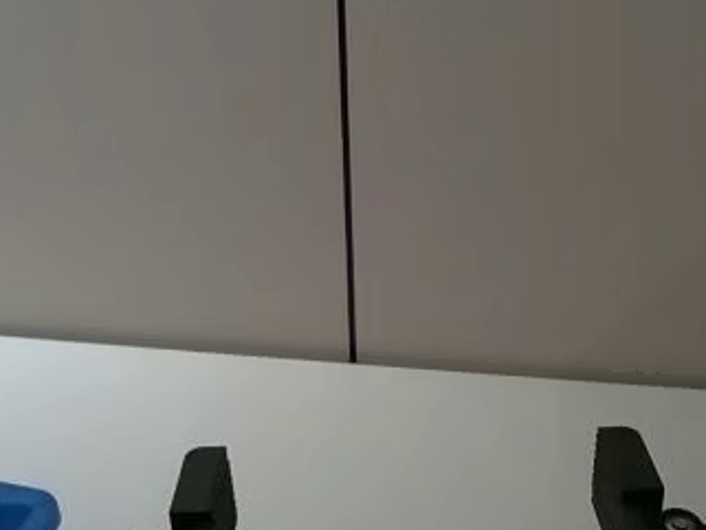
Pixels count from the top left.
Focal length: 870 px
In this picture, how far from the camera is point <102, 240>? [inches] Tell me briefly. The camera is separated from point <102, 240> by 22.4 inches.
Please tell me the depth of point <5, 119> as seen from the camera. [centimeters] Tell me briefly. Point <5, 119> is at a depth of 54.4 centimeters.
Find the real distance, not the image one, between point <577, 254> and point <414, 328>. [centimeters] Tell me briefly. Measured in 3D, the distance from point <577, 254> to point <414, 328> is 11.3 centimeters.
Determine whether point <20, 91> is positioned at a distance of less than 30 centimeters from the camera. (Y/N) N.
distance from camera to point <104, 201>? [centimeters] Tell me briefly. In camera coordinates, point <104, 201> has a depth of 55.4 centimeters.
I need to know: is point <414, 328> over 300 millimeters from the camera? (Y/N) Y.
